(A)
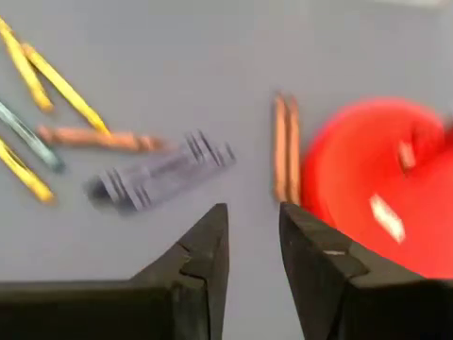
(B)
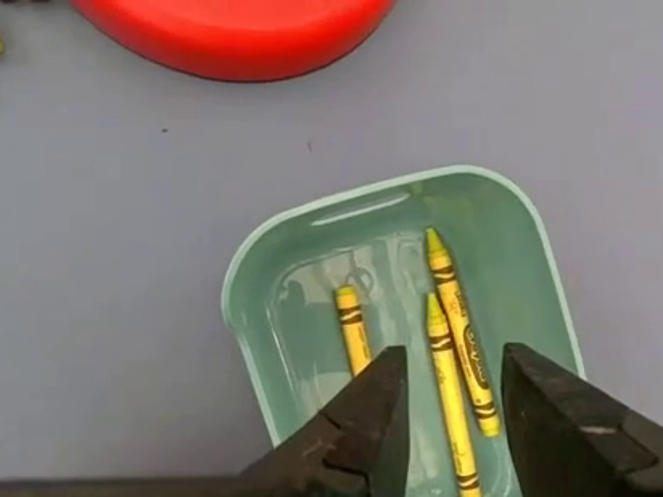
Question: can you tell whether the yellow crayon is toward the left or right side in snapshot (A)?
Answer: left

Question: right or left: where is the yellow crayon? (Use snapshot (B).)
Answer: right

